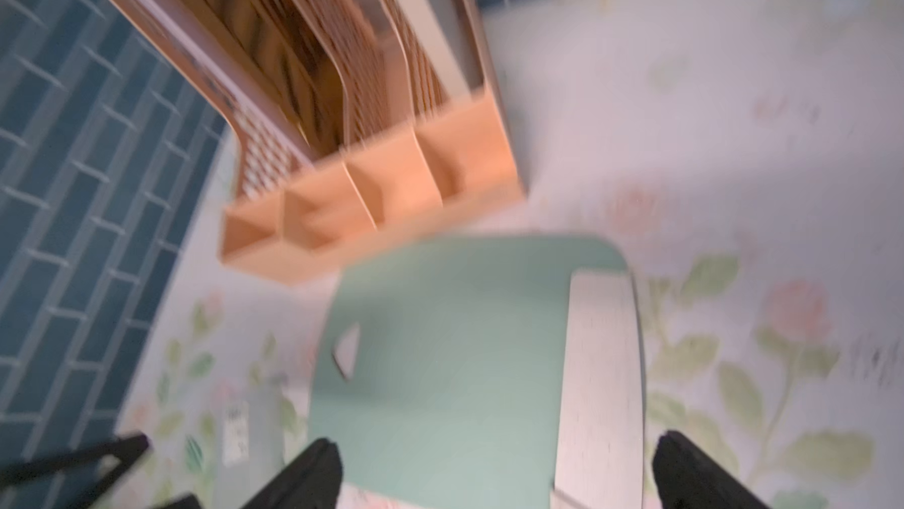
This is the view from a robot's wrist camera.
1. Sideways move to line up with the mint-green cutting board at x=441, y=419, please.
Left by 46mm.
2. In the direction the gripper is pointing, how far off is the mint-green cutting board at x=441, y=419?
162mm.
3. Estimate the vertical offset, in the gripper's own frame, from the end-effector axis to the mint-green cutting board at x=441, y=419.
Down by 195mm.
